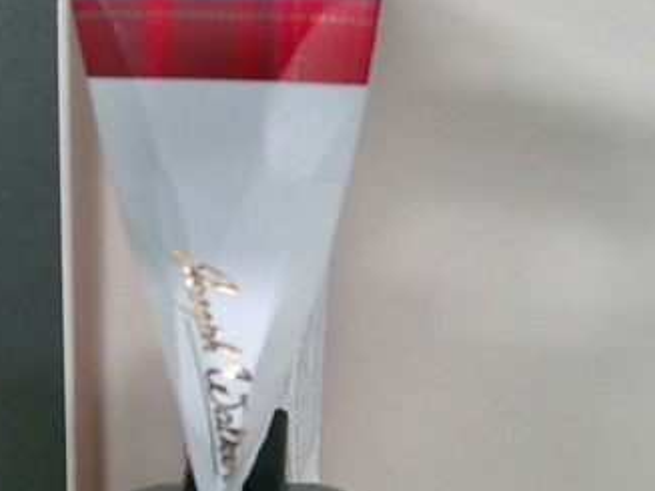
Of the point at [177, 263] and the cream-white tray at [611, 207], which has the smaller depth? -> The point at [177, 263]
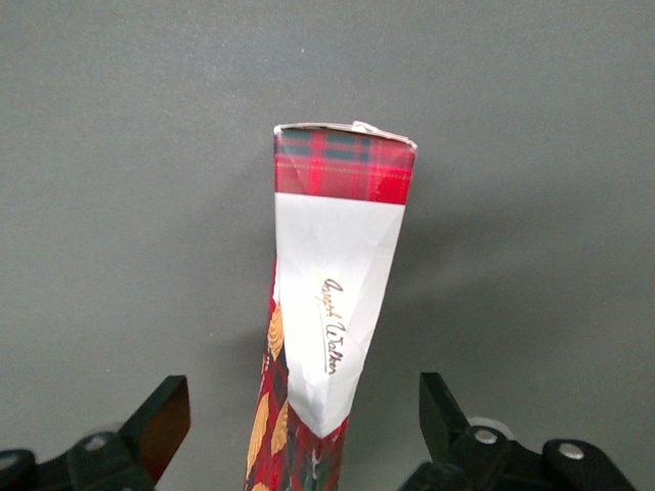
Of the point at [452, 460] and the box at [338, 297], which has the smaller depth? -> The point at [452, 460]
